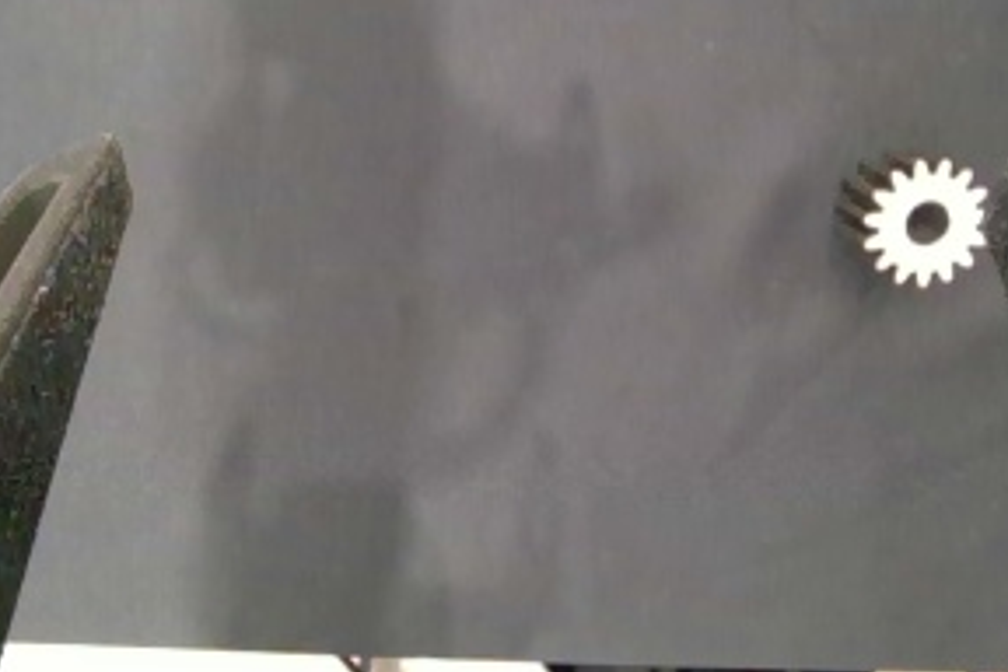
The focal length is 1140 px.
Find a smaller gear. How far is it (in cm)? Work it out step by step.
Position in the image: (911, 204)
Endpoints: (907, 280), (916, 158)
Size in pixels = sqrt((916 - 907)^2 + (280 - 158)^2) = 122 px
True size: about 4.0 cm
Distance from the camera = focal length * true size / size in pixels = 1140 * 4.0 / 122 = 37.4 cm
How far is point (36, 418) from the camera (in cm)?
10.2
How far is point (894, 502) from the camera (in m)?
0.41
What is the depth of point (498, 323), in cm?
38.8
